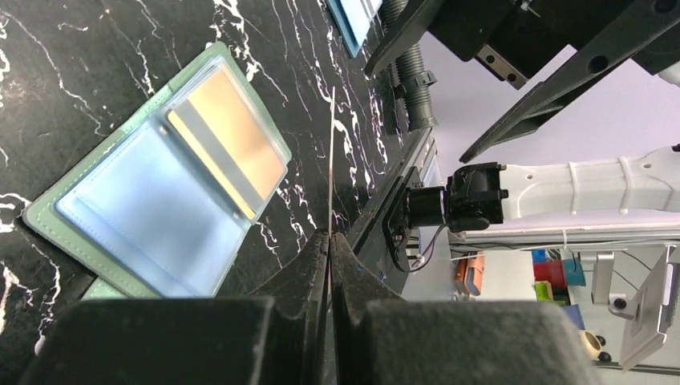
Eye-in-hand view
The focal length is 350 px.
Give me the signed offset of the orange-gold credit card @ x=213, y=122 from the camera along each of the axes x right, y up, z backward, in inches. (-2.9, 1.8, -8.4)
